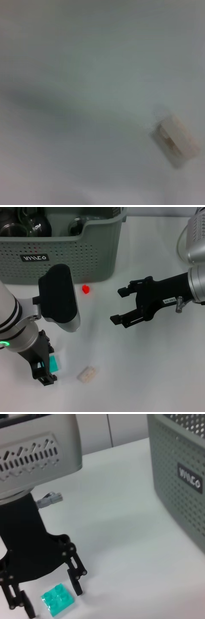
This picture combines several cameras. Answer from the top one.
- the pale beige block at (174, 141) width across: 24 mm
- the pale beige block at (174, 141) z-depth: 193 mm
